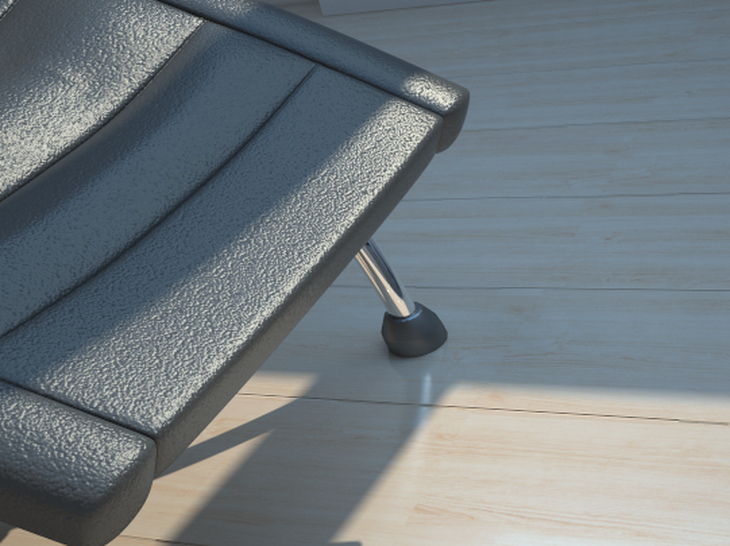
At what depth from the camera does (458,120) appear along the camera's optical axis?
3.66 ft

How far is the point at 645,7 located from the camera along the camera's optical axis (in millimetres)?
2329

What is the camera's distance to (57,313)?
2.70 ft

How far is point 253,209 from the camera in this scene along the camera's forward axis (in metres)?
0.96

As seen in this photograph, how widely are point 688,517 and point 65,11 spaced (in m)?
0.74

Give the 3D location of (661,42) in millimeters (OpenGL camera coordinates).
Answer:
(531, 412, -2135)

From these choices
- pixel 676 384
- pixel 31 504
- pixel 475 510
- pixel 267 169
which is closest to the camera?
pixel 31 504

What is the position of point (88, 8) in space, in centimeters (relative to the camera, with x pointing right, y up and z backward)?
(-26, 25, -116)

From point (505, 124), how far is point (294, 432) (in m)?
0.83

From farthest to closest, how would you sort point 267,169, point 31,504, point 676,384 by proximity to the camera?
1. point 676,384
2. point 267,169
3. point 31,504

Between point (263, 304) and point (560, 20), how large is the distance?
5.49 feet

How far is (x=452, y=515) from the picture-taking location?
1.13 m

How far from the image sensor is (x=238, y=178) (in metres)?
0.99

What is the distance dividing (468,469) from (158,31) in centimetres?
52

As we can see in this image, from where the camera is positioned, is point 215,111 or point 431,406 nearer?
point 215,111

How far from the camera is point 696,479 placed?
1.09 meters

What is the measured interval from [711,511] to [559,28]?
4.80 feet

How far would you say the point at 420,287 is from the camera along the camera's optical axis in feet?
5.08

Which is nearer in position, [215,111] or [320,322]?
[215,111]

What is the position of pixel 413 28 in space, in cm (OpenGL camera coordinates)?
(10, 52, -257)

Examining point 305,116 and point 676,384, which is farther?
point 676,384

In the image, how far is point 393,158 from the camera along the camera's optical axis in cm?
103

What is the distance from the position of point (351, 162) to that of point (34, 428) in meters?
0.40
